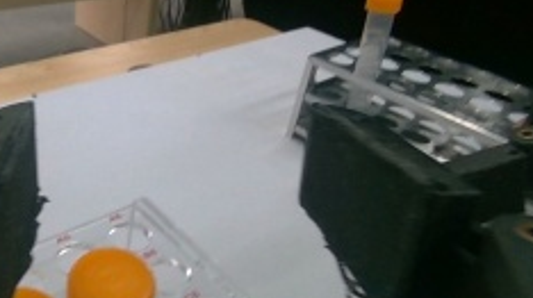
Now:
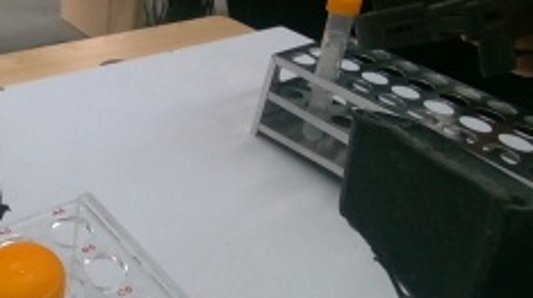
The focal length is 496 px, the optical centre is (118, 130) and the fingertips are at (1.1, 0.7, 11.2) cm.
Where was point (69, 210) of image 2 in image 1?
[125, 215]
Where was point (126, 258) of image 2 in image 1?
[188, 262]
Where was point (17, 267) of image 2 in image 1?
[107, 273]
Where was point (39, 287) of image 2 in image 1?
[131, 294]
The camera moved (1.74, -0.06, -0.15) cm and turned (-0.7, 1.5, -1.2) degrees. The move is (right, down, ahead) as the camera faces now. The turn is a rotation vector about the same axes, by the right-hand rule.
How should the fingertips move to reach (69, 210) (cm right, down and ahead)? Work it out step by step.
Match in image 1: (125, 215)
Lens distortion: small
Corrected for the turn = (125, 215) rotated by (0.7, -1.5, 1.2) degrees = (110, 209)
Shift in x = 110 - 69 = 41 px
Pixels from centre = 110 - 118 = -8 px
Depth = (focal length · move right - pixels from centre · move ahead) / shift = (496 · 1.74 - (-8) · (-0.15)) / 41 = (863.04 - 1.2) / 41 = 861.84 / 41 = 21.0 cm
Right of the camera = (x - centre x) · depth / focal length = (69 - 118) · 21.0 / 496 = -2.1 cm
Down from the camera = (y - centre y) · depth / focal length = (210 - 130) · 21.0 / 496 = 3.4 cm
Offset = (right, down, depth) - fingertips = (-2.1, 3.4, 21.0) - (1.1, 0.7, 11.2) = (-3.2, 2.7, 9.8) cm
Between the fingers? no
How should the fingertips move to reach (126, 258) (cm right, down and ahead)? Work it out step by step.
Match in image 1: (188, 262)
Lens distortion: small
Corrected for the turn = (188, 262) rotated by (0.7, -1.5, 1.2) degrees = (172, 256)
Shift in x = 172 - 126 = 46 px
Pixels from centre = 172 - 118 = 54 px
Depth = (focal length · move right - pixels from centre · move ahead) / shift = (496 · 1.74 - 54 · (-0.15)) / 46 = (863.04 - (-8.1)) / 46 = 871.14 / 46 = 18.9 cm
Right of the camera = (x - centre x) · depth / focal length = (126 - 118) · 18.9 / 496 = 0.3 cm
Down from the camera = (y - centre y) · depth / focal length = (258 - 130) · 18.9 / 496 = 4.9 cm
Offset = (right, down, depth) - fingertips = (0.3, 4.9, 18.9) - (1.1, 0.7, 11.2) = (-0.8, 4.2, 7.7) cm
Between the fingers? no
